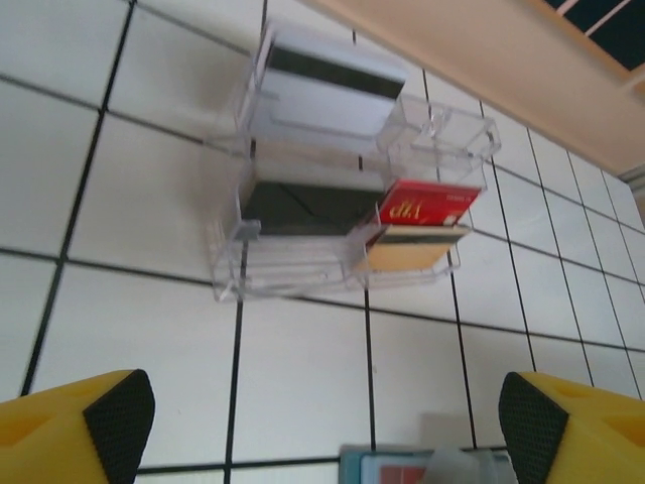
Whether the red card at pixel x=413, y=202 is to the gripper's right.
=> yes
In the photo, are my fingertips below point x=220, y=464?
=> no
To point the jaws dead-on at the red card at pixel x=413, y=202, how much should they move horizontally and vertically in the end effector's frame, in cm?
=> 6.1 right, then 2.2 down
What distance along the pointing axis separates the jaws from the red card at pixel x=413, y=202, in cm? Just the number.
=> 18.7
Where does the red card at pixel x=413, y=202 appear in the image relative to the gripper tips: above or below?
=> above
